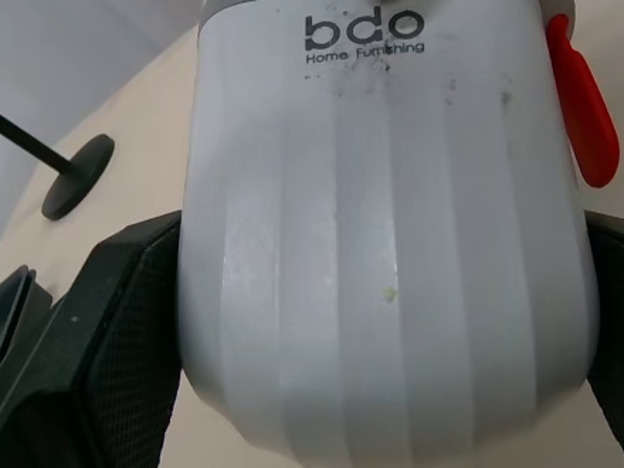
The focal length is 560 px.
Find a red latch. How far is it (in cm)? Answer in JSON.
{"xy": [576, 118], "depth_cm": 9.8}
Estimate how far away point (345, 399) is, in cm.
6.6
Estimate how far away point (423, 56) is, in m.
0.082
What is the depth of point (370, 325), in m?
0.067
